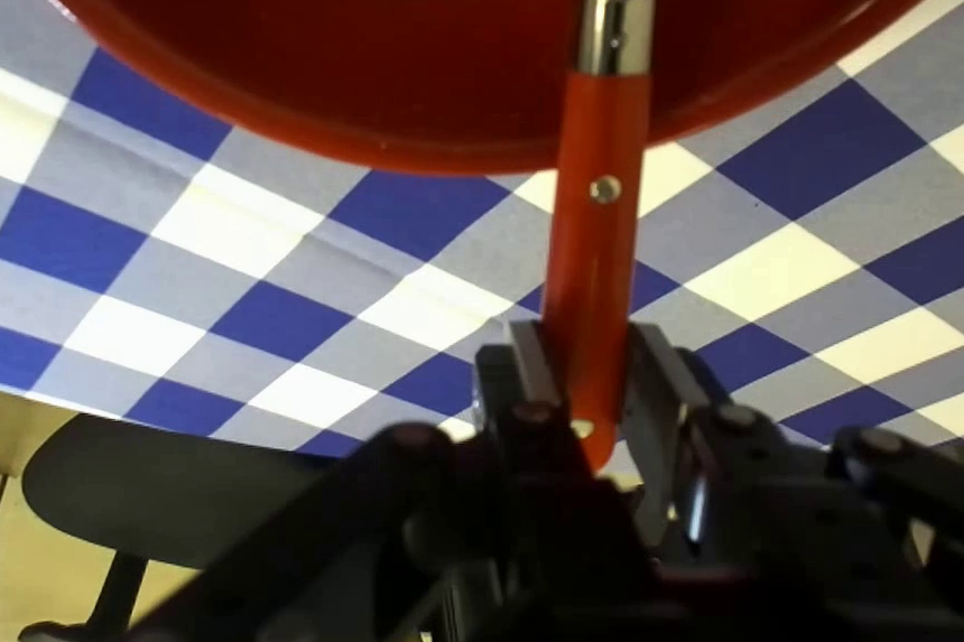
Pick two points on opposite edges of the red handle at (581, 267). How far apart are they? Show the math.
Real size ≈ 1.6 cm
Edge pixels: (548, 264), (631, 272)
Size in pixels = √((631 - 548)² + (272 - 264)²) = 83 px
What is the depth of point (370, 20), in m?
0.167
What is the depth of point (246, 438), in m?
0.398
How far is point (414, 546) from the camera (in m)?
0.112
